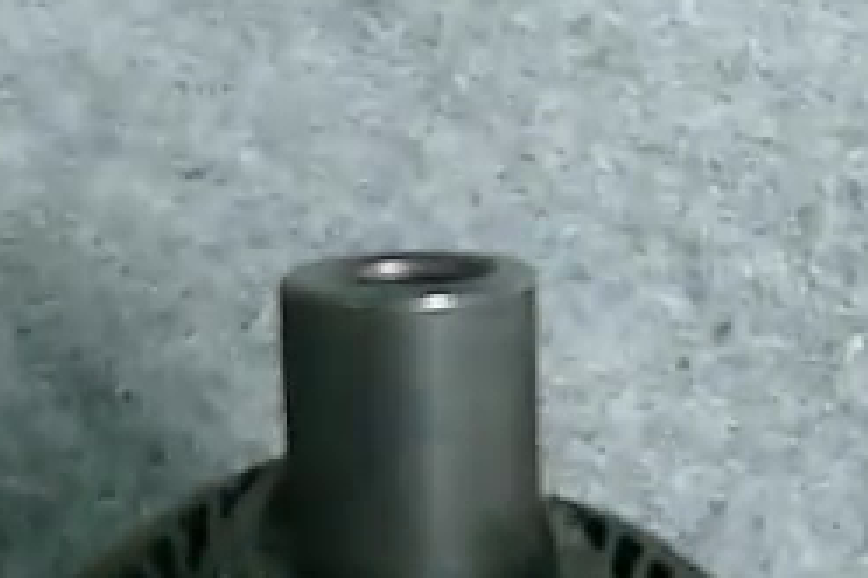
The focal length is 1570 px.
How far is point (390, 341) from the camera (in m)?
0.109
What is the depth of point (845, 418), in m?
0.223
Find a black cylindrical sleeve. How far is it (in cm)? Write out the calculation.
Location: (404, 436)
Opposite edges: (283, 527), (548, 508)
Size in the image = √((548 − 283)² + (527 − 508)²) = 266 px
Physical size ≈ 2.0 cm
Distance = focal length × physical size ÷ size in the image = 1570 × 2.0 ÷ 266 = 11.8 cm
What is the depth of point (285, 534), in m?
0.117
